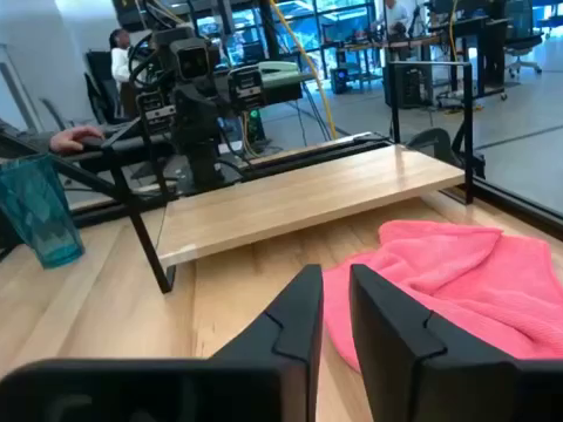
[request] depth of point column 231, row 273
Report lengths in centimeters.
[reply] It's roughly 46.7 cm from the lens.
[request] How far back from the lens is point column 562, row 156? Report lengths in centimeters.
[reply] About 258.6 cm.
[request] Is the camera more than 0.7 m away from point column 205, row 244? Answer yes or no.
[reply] No.
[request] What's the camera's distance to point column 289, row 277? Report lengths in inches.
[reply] 17.0 in.
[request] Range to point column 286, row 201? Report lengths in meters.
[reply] Maybe 0.523 m.
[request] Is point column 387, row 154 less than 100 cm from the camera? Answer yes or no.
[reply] Yes.
